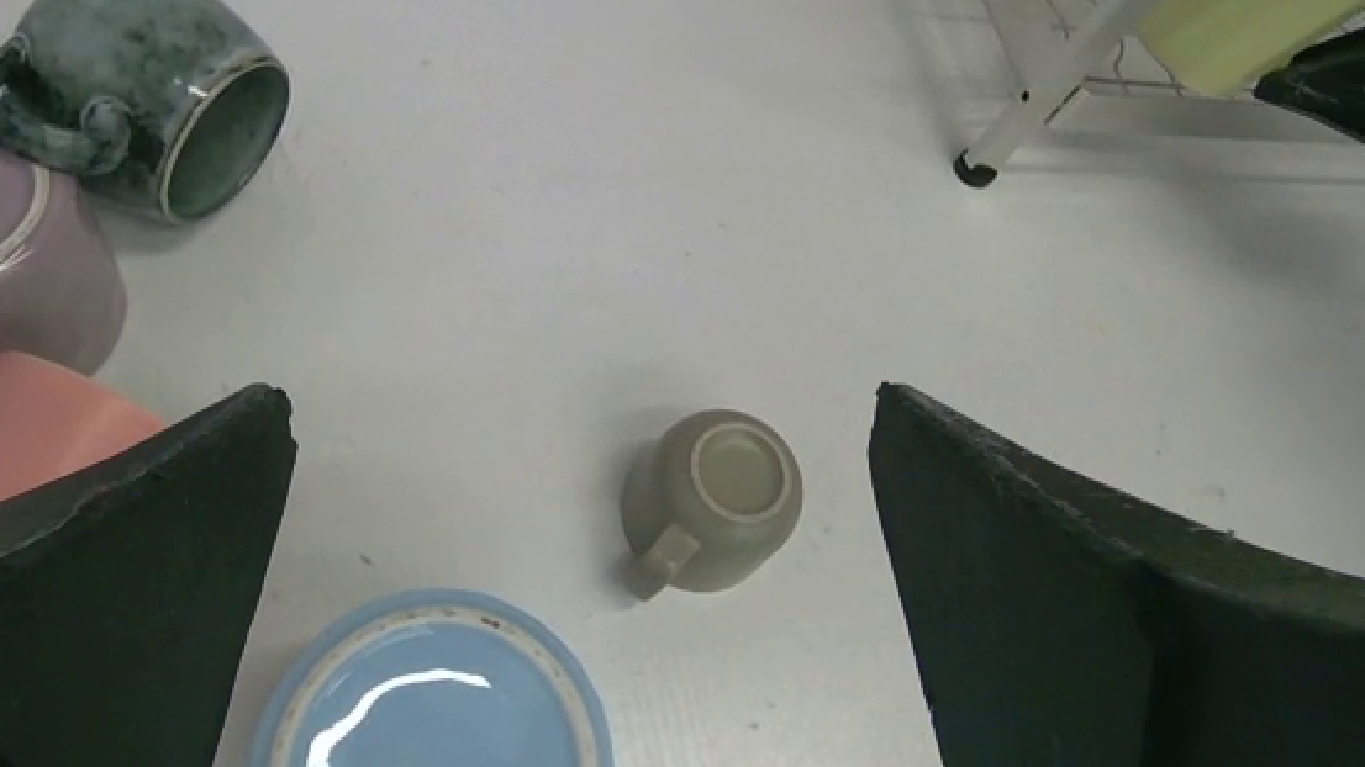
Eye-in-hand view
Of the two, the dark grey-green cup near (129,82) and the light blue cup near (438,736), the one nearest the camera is the light blue cup.
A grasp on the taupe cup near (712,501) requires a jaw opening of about 7.1 centimetres.
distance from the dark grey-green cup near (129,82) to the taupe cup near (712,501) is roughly 26.3 centimetres
